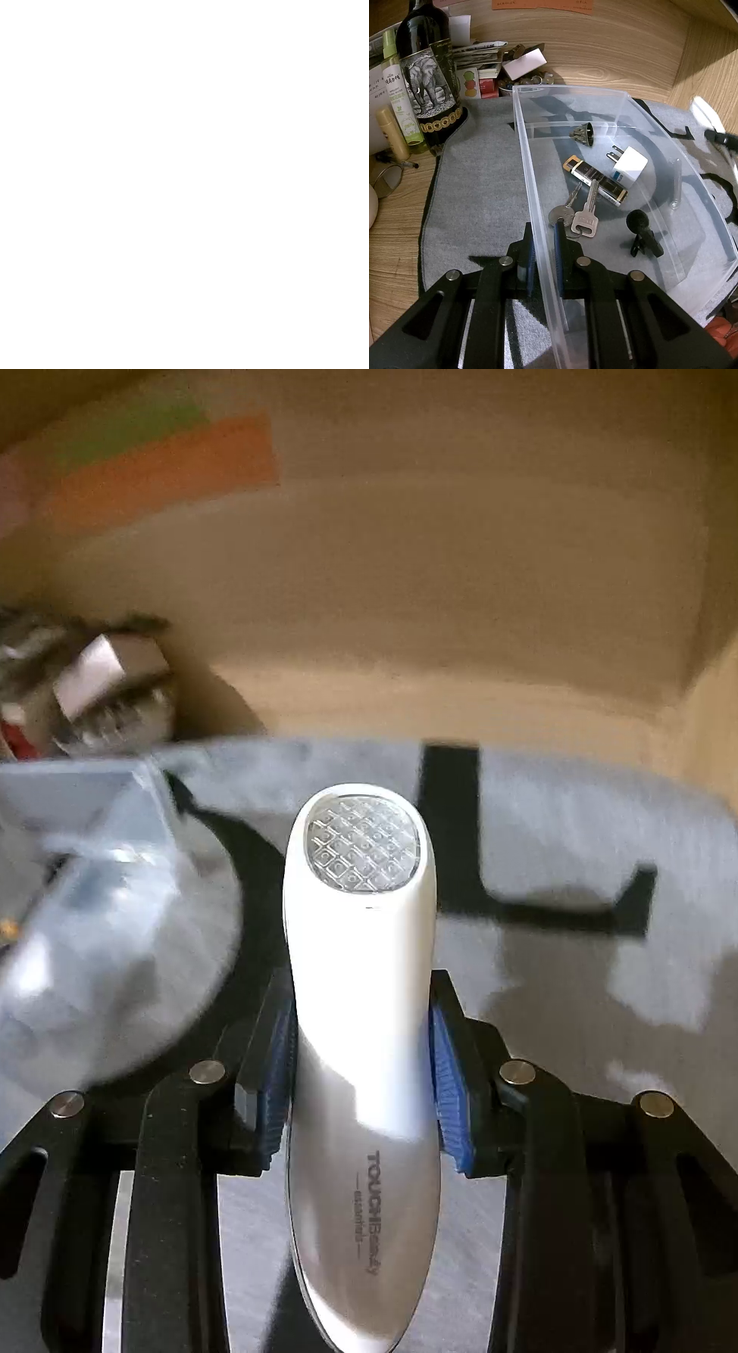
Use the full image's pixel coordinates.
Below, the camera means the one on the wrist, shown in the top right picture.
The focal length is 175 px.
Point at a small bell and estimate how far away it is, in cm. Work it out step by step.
Pixel: (582, 135)
Opposite edges: (579, 143), (588, 122)
Apparent size = sqrt((588 - 579)^2 + (143 - 122)^2) = 23 px
Real size ≈ 3.1 cm
Distance = focal length * real size / apparent size = 175 * 3.1 / 23 = 23.6 cm
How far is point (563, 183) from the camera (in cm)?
19.3
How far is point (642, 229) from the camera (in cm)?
12.5
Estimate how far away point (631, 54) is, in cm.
31.0
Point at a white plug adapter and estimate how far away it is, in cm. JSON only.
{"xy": [630, 166], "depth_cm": 17.4}
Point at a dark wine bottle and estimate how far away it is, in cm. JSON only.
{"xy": [428, 73], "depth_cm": 13.0}
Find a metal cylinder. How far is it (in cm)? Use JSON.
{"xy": [676, 185], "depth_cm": 14.9}
